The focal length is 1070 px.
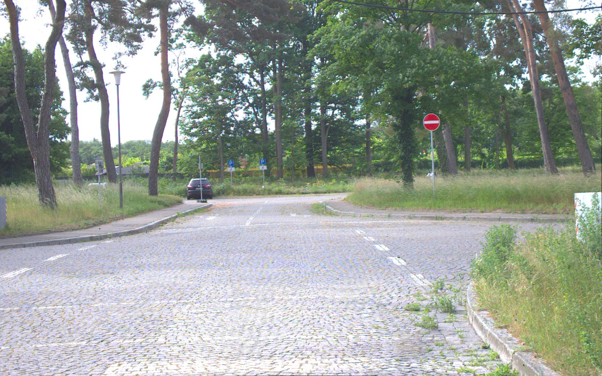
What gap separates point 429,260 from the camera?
1762cm

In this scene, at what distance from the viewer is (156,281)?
15.3m

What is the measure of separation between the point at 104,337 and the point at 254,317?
1669mm

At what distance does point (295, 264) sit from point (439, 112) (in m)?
25.3

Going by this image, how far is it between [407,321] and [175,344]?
8.45ft

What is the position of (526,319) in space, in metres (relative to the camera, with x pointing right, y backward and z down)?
(1.86, -8.78, 1.10)

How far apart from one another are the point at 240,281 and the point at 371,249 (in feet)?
18.2

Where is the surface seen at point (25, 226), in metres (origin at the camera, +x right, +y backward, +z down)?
(-7.69, -30.19, 1.17)

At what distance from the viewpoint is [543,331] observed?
333 inches

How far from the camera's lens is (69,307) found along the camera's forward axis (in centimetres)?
1260

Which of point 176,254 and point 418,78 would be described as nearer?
point 176,254

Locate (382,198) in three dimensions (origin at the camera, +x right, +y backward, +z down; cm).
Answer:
(340, -4355, 56)

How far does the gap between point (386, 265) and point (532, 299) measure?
731cm

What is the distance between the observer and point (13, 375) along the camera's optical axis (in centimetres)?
840

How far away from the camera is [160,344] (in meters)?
9.55

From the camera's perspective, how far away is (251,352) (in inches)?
360

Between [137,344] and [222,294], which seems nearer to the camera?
[137,344]

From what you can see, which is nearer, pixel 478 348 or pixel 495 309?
pixel 478 348

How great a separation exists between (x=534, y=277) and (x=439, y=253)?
9.24 metres

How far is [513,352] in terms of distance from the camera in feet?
27.8

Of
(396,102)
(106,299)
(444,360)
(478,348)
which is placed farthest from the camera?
(396,102)

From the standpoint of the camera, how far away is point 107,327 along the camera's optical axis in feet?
35.1

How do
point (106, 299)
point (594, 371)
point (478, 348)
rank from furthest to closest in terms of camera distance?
point (106, 299)
point (478, 348)
point (594, 371)
